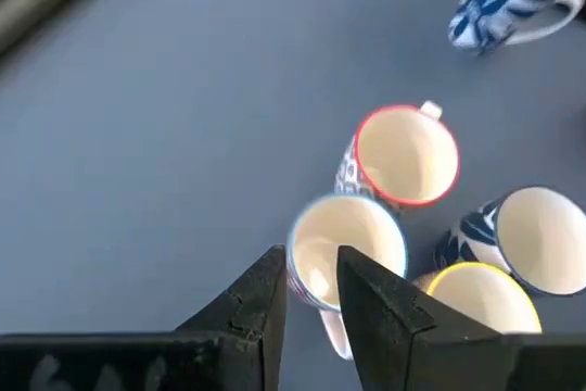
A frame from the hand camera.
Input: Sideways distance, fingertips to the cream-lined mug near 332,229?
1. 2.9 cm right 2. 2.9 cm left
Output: 1
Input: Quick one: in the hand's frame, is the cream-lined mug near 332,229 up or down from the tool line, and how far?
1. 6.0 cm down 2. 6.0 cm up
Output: 1
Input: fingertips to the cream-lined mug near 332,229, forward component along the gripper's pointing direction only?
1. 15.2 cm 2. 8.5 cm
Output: 1
